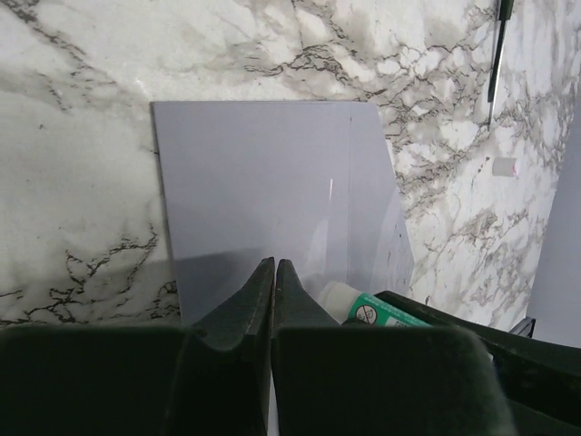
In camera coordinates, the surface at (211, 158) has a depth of 0.144 m.
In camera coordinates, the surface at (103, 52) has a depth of 0.111 m.
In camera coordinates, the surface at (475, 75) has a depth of 0.300 m.
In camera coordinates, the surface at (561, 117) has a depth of 0.540 m.
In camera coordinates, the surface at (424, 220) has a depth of 0.289 m.
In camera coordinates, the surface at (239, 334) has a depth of 0.073 m.
